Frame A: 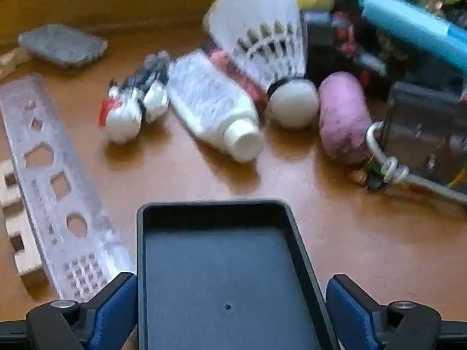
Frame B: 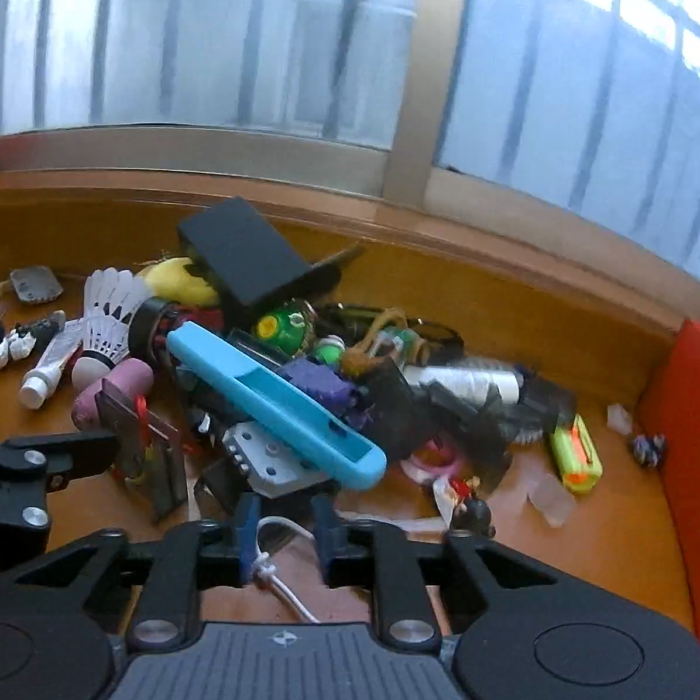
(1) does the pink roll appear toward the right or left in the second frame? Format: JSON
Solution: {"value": "left"}
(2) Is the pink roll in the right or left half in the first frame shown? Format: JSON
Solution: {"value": "right"}
